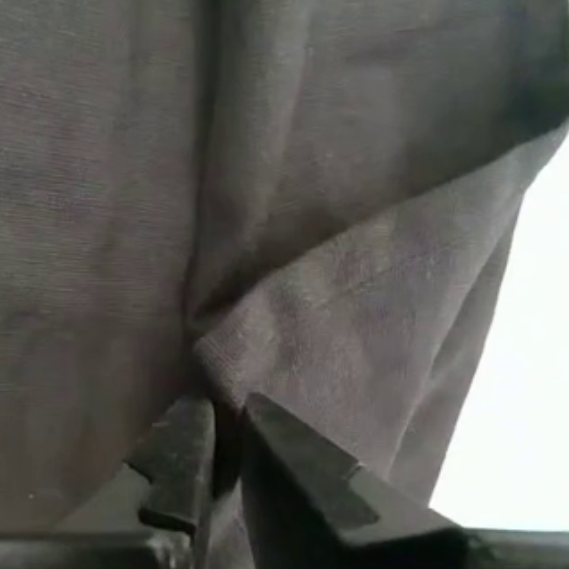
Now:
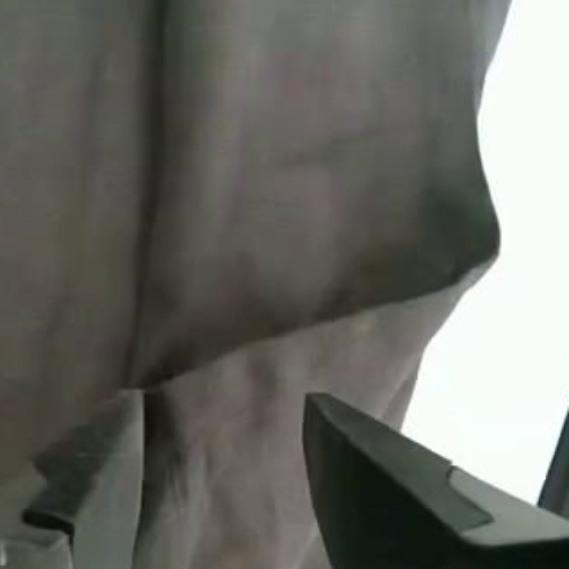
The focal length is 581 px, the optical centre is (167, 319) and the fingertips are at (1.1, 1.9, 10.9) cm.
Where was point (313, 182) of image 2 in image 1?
[385, 80]
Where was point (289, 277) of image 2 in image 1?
[357, 183]
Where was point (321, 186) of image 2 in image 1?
[395, 85]
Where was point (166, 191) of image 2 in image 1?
[230, 81]
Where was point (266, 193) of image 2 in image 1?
[331, 92]
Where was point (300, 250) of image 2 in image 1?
[368, 155]
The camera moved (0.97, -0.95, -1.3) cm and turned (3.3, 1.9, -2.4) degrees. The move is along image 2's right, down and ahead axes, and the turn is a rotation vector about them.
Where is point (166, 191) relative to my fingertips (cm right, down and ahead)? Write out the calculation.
Match in image 1: (230, 81)
Lens distortion: small
With the camera's turn undone = (230, 81) rotated by (-3.3, -1.9, 2.4) degrees = (218, 122)
Disparity in y = 122 − 191 = -69 px
Pixels from centre = 122 − 319 = -197 px
Depth = (focal length × move down − pixels from centre × move ahead) / disparity = (581 × (-0.95) − (-197) × (-1.3)) / (-69) = (-551.95 − 256.1) / (-69) = -808.05 / (-69) = 11.7 cm
Right of the camera = (x − centre x) × depth / focal length = (166 − 167) × 11.7 / 581 = 0.0 cm
Down from the camera = (y − centre y) × depth / focal length = (191 − 319) × 11.7 / 581 = -2.6 cm
Offset = (right, down, depth) − fingertips = (0.0, -2.6, 11.7) − (1.1, 1.9, 10.9) = (-1.1, -4.5, 0.8) cm
Between the fingers? no
